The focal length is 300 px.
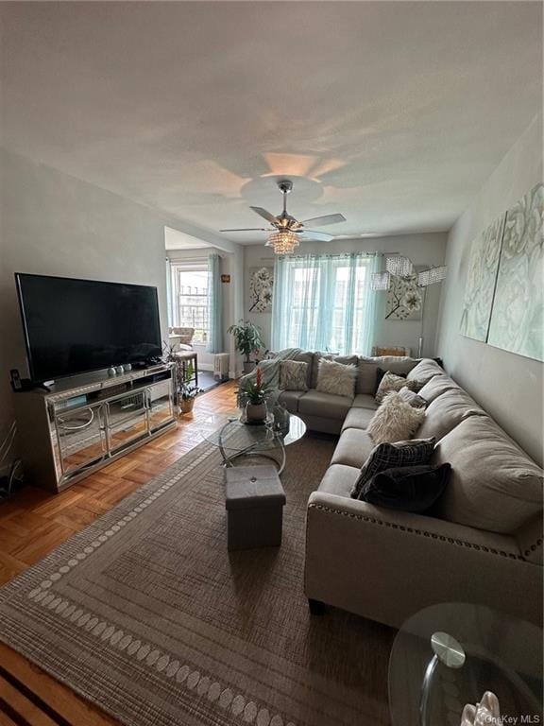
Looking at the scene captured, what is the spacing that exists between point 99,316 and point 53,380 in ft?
2.22

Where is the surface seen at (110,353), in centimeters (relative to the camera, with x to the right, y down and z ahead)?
(-155, -10, 288)

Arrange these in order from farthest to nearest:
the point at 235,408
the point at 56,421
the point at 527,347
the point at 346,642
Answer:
the point at 235,408
the point at 56,421
the point at 527,347
the point at 346,642

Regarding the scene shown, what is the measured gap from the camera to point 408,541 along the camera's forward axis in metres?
1.21

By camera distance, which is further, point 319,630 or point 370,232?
point 370,232

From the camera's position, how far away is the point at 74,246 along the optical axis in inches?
109

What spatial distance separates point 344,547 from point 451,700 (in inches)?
20.3

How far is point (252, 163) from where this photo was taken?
236cm

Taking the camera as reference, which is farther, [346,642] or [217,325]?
[217,325]

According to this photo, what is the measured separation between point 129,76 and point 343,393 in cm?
305

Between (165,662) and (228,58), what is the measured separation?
2.64m

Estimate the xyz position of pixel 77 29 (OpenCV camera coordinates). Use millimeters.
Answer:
(-794, -1363, 1231)

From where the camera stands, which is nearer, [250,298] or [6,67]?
[6,67]

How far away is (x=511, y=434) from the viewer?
5.79 feet

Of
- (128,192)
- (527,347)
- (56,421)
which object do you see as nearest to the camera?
(527,347)

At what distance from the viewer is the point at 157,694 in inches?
45.3

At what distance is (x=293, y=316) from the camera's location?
5.55m

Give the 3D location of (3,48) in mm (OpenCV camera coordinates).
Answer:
(-1189, -1389, 1331)

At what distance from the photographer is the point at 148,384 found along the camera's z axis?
10.4 feet

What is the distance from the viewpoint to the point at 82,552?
5.86 ft

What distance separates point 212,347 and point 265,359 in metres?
2.14

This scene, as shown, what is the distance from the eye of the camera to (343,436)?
249 centimetres

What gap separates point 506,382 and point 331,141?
194 cm
